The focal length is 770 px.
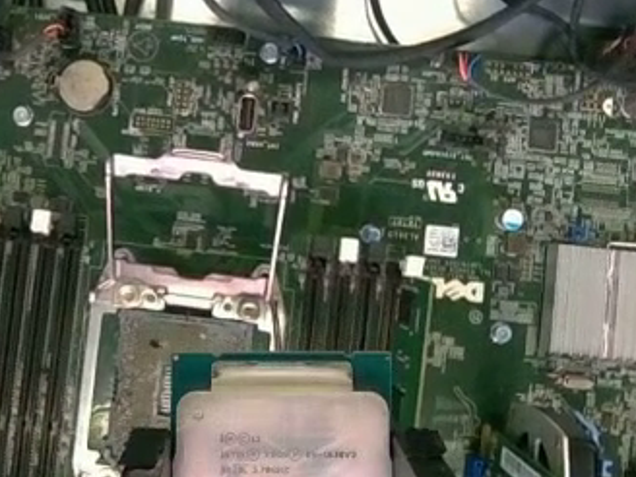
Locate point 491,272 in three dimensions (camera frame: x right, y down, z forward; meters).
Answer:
(0.066, 0.012, 0.309)

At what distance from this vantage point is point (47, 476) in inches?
11.60

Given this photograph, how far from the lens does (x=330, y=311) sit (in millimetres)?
299

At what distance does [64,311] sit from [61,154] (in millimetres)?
61

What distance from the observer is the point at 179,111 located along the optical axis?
0.971ft

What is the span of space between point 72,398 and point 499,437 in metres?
0.16

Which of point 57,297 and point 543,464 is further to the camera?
point 57,297

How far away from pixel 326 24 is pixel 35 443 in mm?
202

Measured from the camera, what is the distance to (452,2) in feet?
1.04

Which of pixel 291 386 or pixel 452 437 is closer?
pixel 291 386

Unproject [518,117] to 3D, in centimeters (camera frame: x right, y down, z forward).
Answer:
(7.8, -4.8, 30.8)

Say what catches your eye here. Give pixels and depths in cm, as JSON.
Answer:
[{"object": "silver heatsink", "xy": [609, 303], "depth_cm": 30.4}, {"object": "cpu cover", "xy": [196, 171], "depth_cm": 29.7}]

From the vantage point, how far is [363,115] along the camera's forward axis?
303 mm

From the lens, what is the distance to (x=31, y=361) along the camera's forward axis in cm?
29.1

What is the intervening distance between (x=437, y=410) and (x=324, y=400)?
0.16 m

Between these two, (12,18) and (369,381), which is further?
(12,18)

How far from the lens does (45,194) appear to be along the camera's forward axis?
0.29 meters

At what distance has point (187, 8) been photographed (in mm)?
309
